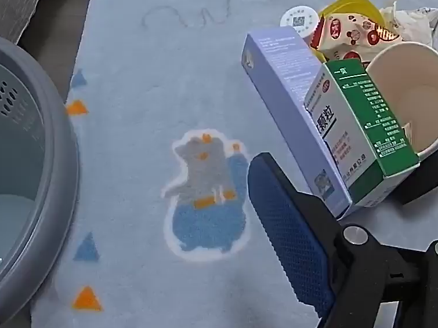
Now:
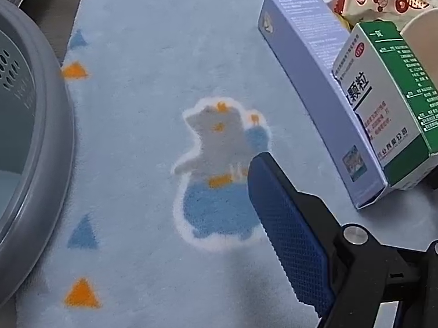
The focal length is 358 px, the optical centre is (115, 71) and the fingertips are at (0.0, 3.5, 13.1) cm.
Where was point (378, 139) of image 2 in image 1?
[342, 163]
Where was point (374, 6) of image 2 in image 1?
[347, 40]
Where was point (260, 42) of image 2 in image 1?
[241, 77]
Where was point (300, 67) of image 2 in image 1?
[276, 100]
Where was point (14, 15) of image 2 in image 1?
[20, 57]
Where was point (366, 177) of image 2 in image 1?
[334, 197]
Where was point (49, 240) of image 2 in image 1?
[58, 254]
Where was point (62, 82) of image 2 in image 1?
[66, 117]
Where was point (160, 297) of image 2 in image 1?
[151, 302]
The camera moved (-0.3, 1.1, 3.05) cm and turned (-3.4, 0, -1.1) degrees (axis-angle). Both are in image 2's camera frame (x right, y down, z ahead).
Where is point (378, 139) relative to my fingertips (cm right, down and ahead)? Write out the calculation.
Match in image 1: (342, 163)
Lens distortion: too large to triangulate
Depth by eye ≈ 13.9 cm
Right of the camera ≈ 12.9 cm
Down from the camera ≈ 3.4 cm
From the fingertips = (right, down, depth) − fingertips = (12.9, 3.4, 13.9) − (0.0, 3.5, 13.1) = (12.9, -0.1, 0.8) cm
Between the fingers? no
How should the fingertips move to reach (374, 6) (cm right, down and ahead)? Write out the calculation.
Match in image 1: (347, 40)
Lens distortion: too large to triangulate
Depth by eye ≈ 19.5 cm
Right of the camera ≈ 17.7 cm
Down from the camera ≈ -4.4 cm
From the fingertips = (right, down, depth) − fingertips = (17.7, -4.4, 19.5) − (0.0, 3.5, 13.1) = (17.7, -7.9, 6.4) cm
Between the fingers? no
